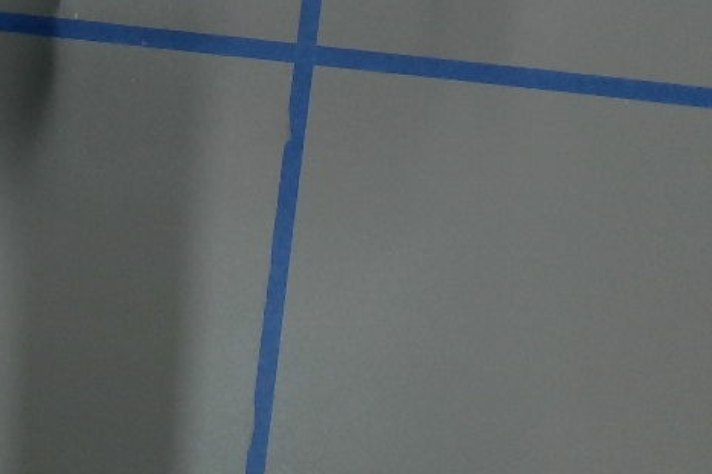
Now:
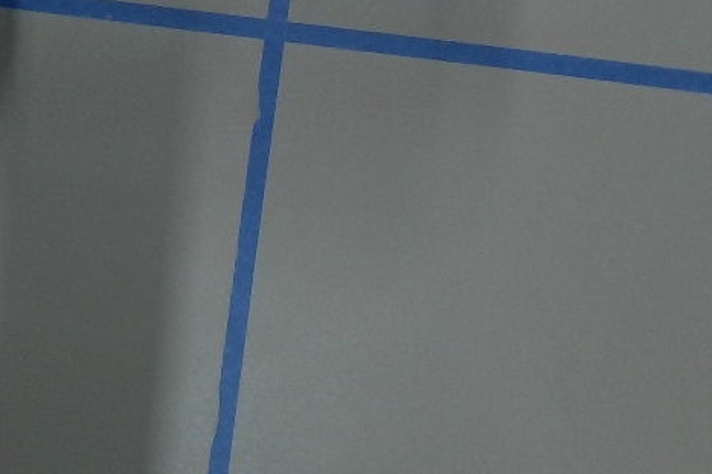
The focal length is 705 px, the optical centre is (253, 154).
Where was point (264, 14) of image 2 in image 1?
[294, 39]
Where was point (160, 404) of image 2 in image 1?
[198, 415]
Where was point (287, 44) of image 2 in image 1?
[316, 68]
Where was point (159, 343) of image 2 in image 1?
[196, 356]
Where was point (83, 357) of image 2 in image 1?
[123, 370]
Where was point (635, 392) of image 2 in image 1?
[657, 400]
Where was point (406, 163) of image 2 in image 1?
[432, 181]
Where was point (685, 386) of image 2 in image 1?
[706, 393]
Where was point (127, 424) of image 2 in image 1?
[166, 434]
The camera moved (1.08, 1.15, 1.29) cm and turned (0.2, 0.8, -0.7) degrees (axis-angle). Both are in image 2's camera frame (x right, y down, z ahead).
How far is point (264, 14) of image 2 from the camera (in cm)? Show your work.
Match in image 1: (294, 39)
Lens distortion: small
Without the rotation = (294, 39) rotated by (-0.2, -0.8, 0.7) degrees = (285, 42)
Parallax in y = 42 - 14 = 28 px
Pixels from centre = 42 - 154 = -112 px
Depth = (focal length × move down - pixels from centre × move ahead) / parallax = (705 × 1.15 - (-112) × 1.29) / 28 = (810.75 - (-144.48)) / 28 = 955.23 / 28 = 34.1 cm
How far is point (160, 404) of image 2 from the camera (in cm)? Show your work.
Match in image 1: (198, 415)
Lens distortion: small
Without the rotation = (198, 415) rotated by (-0.2, -0.8, 0.7) degrees = (185, 417)
Parallax in x = 185 - 160 = 25 px
Pixels from centre = 185 - 253 = -68 px
Depth = (focal length × move right - pixels from centre × move ahead) / parallax = (705 × 1.08 - (-68) × 1.29) / 25 = (761.4 - (-87.72)) / 25 = 849.12 / 25 = 34.0 cm
